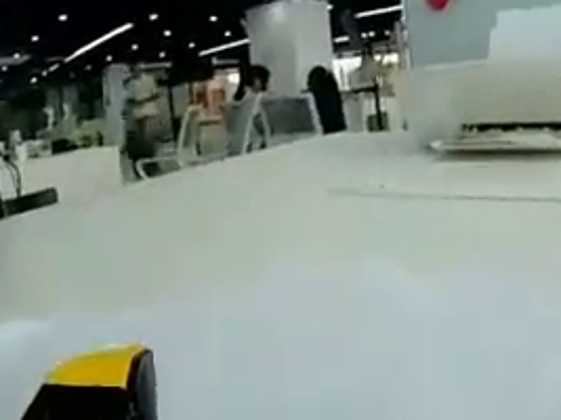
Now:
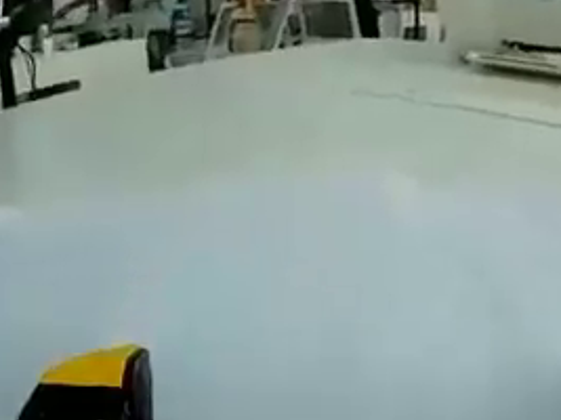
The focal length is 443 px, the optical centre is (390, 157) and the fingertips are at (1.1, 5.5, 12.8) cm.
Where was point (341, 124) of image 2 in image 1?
[323, 222]
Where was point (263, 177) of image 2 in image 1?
[262, 275]
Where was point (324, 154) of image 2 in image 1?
[312, 250]
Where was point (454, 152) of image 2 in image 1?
[429, 237]
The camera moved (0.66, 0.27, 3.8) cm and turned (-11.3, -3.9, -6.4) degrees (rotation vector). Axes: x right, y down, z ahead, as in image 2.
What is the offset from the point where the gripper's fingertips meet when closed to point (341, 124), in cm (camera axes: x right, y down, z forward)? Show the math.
In image 1: (323, 222)
Lens distortion: too large to triangulate
Depth by eye ≈ 36.4 cm
Right of the camera = (x − centre x) × depth ÷ focal length = (341 − 390) × 36.4 ÷ 443 = -4.0 cm
Down from the camera = (y − centre y) × depth ÷ focal length = (124 − 157) × 36.4 ÷ 443 = -2.7 cm
From the fingertips = (right, down, depth) − fingertips = (-4.0, -2.7, 36.4) − (1.1, 5.5, 12.8) = (-5.1, -8.2, 23.6) cm
Would the fingertips close on that exact spot? no
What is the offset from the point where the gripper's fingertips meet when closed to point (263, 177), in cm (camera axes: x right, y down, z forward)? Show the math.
In image 1: (262, 275)
Lens distortion: too large to triangulate
Depth by eye ≈ 25.5 cm
Right of the camera ≈ -7.5 cm
Down from the camera ≈ 1.2 cm
From the fingertips = (right, down, depth) − fingertips = (-7.5, 1.2, 25.5) − (1.1, 5.5, 12.8) = (-8.6, -4.3, 12.7) cm
Would the fingertips close on that exact spot? no
